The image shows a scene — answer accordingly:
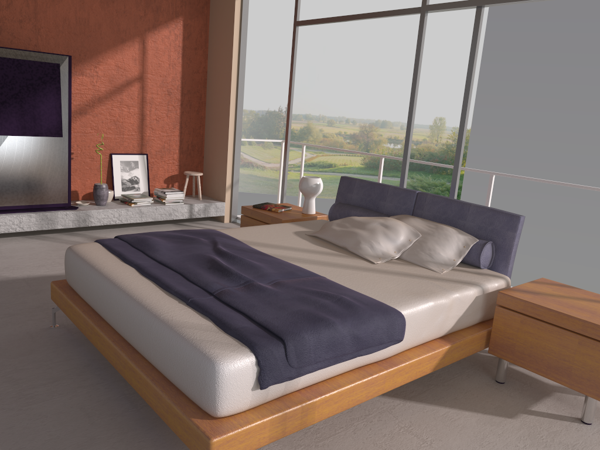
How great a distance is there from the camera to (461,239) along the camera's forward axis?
3.47m

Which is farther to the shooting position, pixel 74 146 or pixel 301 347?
pixel 74 146

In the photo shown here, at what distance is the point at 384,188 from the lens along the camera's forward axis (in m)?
4.23

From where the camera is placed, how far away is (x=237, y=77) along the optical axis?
6.38 m

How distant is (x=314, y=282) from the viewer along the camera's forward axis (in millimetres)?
2824

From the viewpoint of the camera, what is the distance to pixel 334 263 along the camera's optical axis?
129 inches

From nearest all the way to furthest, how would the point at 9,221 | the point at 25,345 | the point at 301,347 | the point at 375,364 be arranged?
the point at 301,347, the point at 375,364, the point at 25,345, the point at 9,221

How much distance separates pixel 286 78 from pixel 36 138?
18441 mm

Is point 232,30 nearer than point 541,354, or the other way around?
point 541,354

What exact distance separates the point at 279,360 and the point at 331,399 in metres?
0.38

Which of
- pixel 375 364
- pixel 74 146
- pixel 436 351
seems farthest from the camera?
pixel 74 146

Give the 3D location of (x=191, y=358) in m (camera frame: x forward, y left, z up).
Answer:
(2.03, 0.42, -0.52)

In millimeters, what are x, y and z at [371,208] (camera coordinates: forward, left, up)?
(4316, -591, 139)

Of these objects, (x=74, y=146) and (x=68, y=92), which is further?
(x=74, y=146)

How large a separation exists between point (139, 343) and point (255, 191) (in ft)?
70.5

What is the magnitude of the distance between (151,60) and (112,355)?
15.1ft

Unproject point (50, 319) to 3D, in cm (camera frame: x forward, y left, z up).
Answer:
(347, 167, -63)

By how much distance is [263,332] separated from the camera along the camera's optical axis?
2.17m

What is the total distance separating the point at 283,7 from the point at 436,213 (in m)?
20.4

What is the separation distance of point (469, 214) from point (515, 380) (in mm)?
1143

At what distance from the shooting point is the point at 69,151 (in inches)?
214

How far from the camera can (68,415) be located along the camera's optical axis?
96.8 inches

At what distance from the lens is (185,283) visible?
266 centimetres
